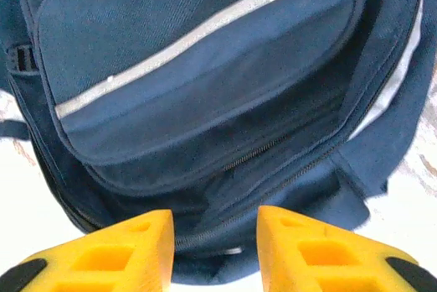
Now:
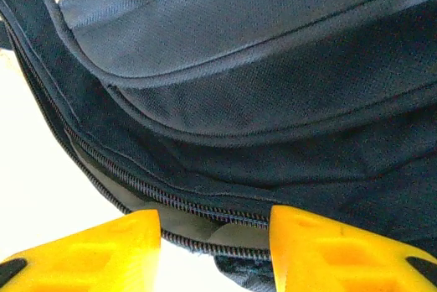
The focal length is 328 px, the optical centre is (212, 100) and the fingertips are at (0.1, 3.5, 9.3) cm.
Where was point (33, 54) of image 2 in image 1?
[43, 145]
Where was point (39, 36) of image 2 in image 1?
[49, 134]
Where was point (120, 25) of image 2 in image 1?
[94, 131]
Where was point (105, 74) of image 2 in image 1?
[85, 158]
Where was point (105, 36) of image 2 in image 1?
[86, 137]
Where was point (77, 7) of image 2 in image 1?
[70, 121]
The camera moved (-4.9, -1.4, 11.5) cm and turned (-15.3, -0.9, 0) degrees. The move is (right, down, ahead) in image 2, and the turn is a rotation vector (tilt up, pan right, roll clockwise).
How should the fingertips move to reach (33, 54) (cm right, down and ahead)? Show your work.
Match in image 1: (43, 145)
Lens distortion: small, but the parallax is too slight for a reliable depth
Estimated depth ≈ 16.0 cm
Right of the camera = (x - centre x) × depth / focal length = (33 - 212) × 16.0 / 328 = -8.7 cm
Down from the camera = (y - centre y) × depth / focal length = (54 - 100) × 16.0 / 328 = -2.2 cm
Offset = (right, down, depth) - fingertips = (-8.7, -2.2, 16.0) - (0.1, 3.5, 9.3) = (-8.8, -5.7, 6.7) cm
Between the fingers? no
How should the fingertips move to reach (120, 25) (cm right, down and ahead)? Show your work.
Match in image 1: (94, 131)
Lens distortion: small, but the parallax is too slight for a reliable depth
Estimated depth ≈ 12.5 cm
Right of the camera = (x - centre x) × depth / focal length = (120 - 212) × 12.5 / 328 = -3.5 cm
Down from the camera = (y - centre y) × depth / focal length = (25 - 100) × 12.5 / 328 = -2.9 cm
Offset = (right, down, depth) - fingertips = (-3.5, -2.9, 12.5) - (0.1, 3.5, 9.3) = (-3.6, -6.4, 3.2) cm
Between the fingers? no
